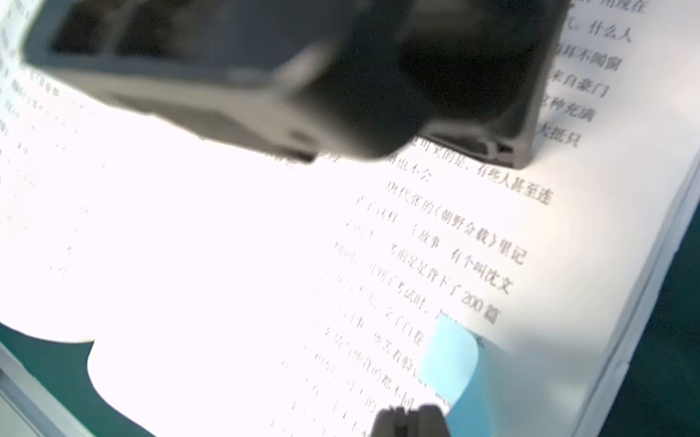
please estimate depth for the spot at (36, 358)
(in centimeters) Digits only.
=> 23.6
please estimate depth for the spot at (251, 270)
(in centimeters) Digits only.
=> 17.0
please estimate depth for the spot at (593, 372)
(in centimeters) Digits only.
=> 12.1
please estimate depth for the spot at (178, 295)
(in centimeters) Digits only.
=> 18.7
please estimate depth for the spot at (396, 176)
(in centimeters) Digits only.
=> 14.6
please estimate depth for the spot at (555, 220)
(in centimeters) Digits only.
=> 12.6
